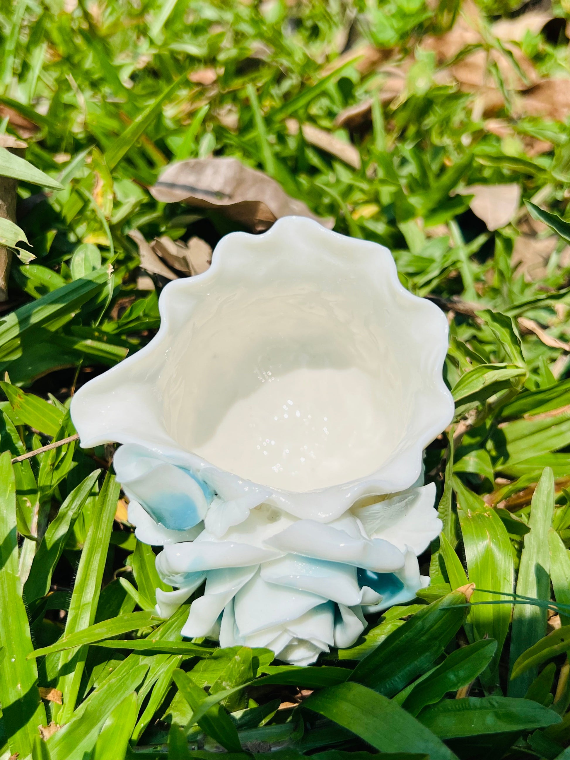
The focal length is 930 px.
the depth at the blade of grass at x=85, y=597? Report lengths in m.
0.255 m.

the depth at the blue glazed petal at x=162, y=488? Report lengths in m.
0.228 m.

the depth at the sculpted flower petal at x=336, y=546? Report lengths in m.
0.221 m.

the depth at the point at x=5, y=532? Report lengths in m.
0.253 m.

